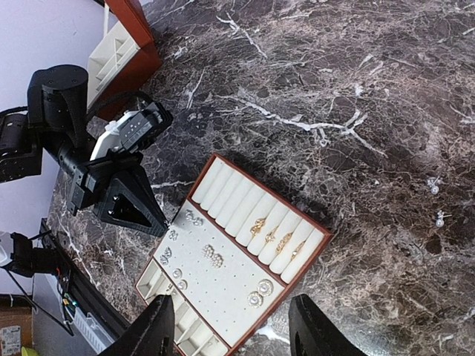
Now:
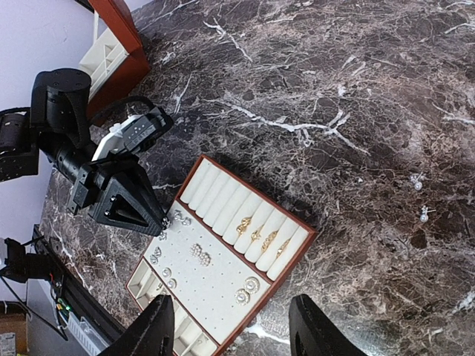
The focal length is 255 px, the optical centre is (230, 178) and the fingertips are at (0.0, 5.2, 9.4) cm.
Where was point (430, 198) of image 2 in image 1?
[446, 203]
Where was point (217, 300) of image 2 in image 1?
[229, 302]
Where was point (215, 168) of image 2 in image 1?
[228, 167]
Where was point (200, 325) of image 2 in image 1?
[210, 327]
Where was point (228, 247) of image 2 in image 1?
[241, 248]
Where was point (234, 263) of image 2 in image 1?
[248, 265]
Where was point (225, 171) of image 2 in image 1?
[238, 170]
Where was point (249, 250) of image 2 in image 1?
[263, 252]
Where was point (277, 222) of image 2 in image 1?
[292, 223]
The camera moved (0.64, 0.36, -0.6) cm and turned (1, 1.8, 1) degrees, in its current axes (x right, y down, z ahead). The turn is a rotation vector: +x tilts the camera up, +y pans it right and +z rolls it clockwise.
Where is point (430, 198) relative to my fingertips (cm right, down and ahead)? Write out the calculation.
Same point in image 1: (446, 203)
Lens distortion: too large to triangulate
Depth by eye: about 17.7 cm
Right of the camera: about 17.7 cm
Down from the camera: about 1.8 cm
From the fingertips = (right, down, depth) - fingertips = (17.7, 1.8, 17.7) - (0.0, 5.2, 9.4) = (17.7, -3.4, 8.3) cm
Would closing now pinch that exact spot? no
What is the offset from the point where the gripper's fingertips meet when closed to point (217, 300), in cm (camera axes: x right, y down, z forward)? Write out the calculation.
Same point in image 1: (229, 302)
Lens distortion: too large to triangulate
Depth by eye: about 23.4 cm
Right of the camera: about -1.3 cm
Down from the camera: about 12.2 cm
From the fingertips = (right, down, depth) - fingertips = (-1.3, 12.2, 23.4) - (0.0, 5.2, 9.4) = (-1.3, 7.0, 14.0) cm
Would closing now pinch that exact spot? no
